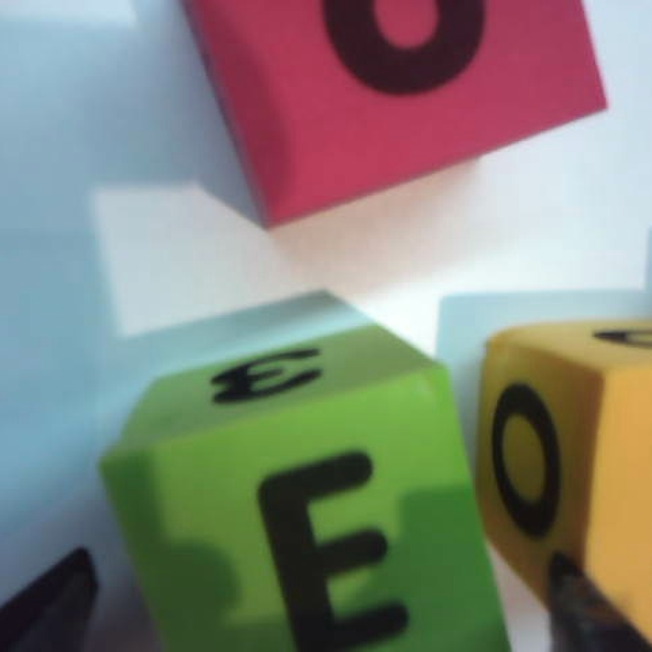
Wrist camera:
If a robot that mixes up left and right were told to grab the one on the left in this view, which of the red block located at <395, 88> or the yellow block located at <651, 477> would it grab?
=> the yellow block
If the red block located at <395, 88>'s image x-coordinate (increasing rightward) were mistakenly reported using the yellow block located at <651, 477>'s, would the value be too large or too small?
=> too large
